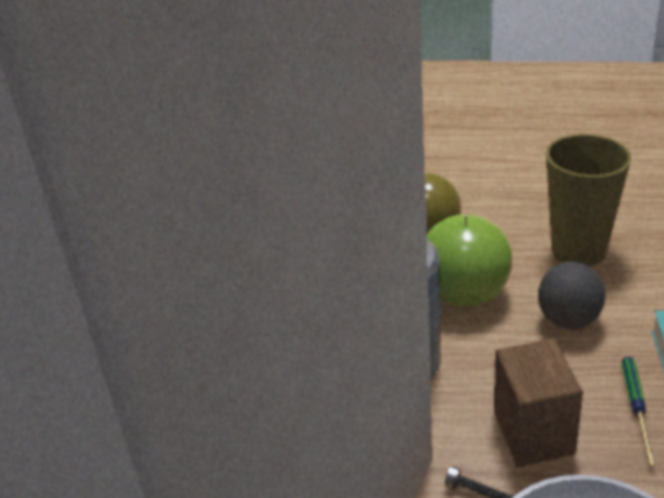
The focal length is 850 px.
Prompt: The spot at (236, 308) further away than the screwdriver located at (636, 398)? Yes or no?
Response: No

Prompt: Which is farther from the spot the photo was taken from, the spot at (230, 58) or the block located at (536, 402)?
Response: My answer is the block located at (536, 402).

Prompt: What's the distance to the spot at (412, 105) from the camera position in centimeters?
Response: 43.0 cm.

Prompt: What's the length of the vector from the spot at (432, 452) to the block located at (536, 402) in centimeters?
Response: I get 9.1 cm.

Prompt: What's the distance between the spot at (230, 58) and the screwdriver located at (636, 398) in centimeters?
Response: approx 46.6 cm

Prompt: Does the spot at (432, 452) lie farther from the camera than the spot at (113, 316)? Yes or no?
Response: Yes

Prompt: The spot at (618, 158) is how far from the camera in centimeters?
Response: About 74.0 cm.

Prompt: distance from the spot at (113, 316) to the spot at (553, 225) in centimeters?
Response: Approximately 57.5 cm.

